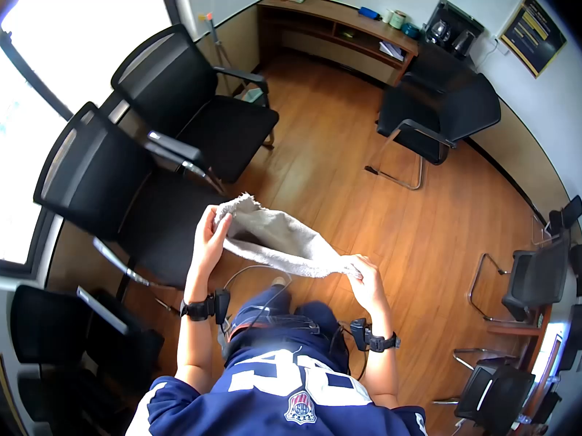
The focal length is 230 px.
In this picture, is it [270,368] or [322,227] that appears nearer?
[270,368]

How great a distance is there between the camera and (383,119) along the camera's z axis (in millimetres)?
1239

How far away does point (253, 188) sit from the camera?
4.675 ft

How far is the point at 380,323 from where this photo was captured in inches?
13.52

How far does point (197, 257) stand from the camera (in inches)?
13.97

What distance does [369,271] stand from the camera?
35.7 centimetres

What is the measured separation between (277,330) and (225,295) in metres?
0.13

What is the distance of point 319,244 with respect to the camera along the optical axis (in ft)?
1.53

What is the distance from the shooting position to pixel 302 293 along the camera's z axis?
1306 millimetres

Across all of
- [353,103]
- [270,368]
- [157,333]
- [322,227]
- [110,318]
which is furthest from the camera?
[353,103]

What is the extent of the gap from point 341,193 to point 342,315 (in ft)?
2.63

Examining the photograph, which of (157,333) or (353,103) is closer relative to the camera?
(157,333)

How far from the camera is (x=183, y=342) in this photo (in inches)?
12.79

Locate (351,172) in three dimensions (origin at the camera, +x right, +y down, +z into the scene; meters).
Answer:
(0.419, -0.314, 1.498)

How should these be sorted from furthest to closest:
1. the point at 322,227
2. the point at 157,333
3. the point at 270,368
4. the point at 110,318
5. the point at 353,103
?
1. the point at 353,103
2. the point at 322,227
3. the point at 157,333
4. the point at 110,318
5. the point at 270,368

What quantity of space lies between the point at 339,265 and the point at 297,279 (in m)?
0.99

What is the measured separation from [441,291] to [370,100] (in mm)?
1732

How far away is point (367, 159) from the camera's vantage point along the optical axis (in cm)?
153.0

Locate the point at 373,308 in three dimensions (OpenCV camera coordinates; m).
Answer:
(0.147, 0.158, 0.353)

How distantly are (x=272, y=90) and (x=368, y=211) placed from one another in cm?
126.9

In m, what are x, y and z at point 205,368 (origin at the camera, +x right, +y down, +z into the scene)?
(-0.154, 0.276, 0.322)

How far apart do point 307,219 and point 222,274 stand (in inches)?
25.77

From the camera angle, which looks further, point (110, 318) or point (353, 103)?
point (353, 103)
